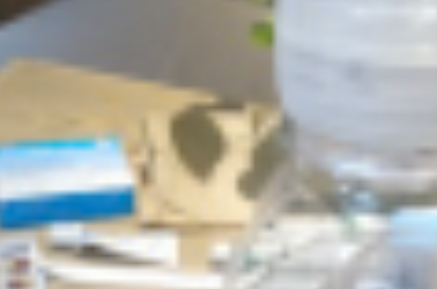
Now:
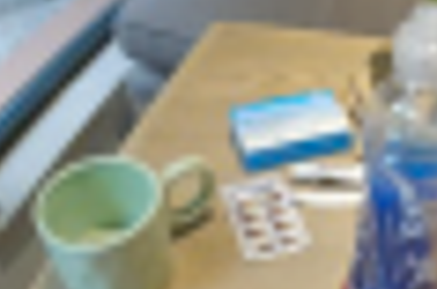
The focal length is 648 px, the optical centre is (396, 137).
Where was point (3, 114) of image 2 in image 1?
out of view
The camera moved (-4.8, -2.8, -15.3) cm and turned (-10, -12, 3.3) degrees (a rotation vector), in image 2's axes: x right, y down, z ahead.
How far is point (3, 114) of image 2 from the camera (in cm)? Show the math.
In image 1: out of view, so can't triangulate
Estimated depth ~ 117.1 cm
